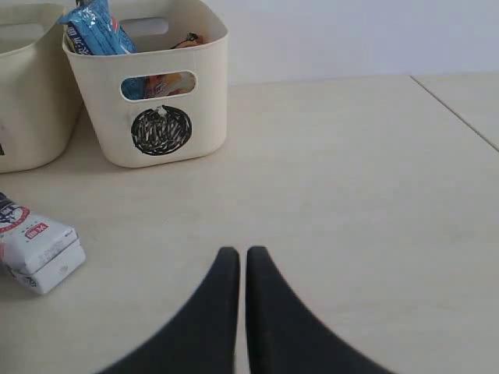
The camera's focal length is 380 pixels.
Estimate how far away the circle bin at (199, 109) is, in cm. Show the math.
Real size ≈ 15.7 cm
Edge pixels: (81, 92), (227, 68)
Size in pixels = √((227 − 81)² + (92 − 68)²) = 148 px
Distance = focal length × real size ÷ size in pixels = 380 × 15.7 ÷ 148 = 40.3 cm
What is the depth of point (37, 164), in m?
0.465
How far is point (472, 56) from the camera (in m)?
0.672
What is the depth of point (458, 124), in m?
0.540
